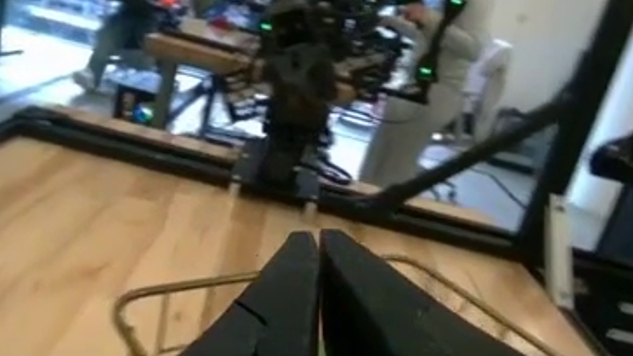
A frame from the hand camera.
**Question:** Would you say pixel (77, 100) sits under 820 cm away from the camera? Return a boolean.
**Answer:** True

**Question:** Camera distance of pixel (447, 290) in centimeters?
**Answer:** About 67.2 cm.

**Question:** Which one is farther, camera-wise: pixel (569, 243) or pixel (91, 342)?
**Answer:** Pixel (569, 243).

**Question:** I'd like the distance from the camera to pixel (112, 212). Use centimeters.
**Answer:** About 61.4 cm.

